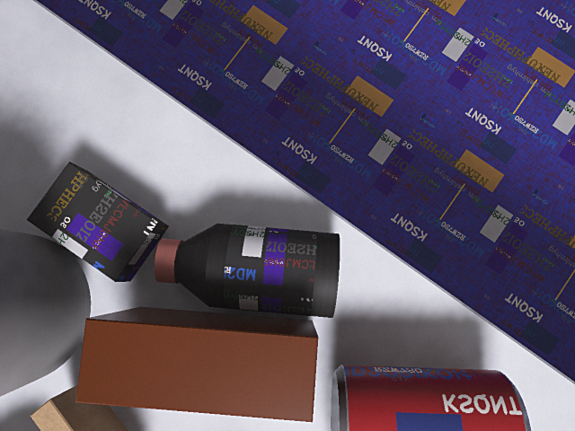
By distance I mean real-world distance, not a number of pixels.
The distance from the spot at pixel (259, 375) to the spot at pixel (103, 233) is 6.0 inches.
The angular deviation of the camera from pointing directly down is 7°.
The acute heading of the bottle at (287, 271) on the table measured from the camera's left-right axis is 5°.
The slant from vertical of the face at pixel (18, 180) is 90°.
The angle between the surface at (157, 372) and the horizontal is 0°.
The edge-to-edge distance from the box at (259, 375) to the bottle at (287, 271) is 0.2 inches.
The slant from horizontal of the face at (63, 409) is 89°.
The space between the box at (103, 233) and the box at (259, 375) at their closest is 0.8 inches.
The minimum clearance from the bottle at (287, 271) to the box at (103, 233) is 0.4 inches.
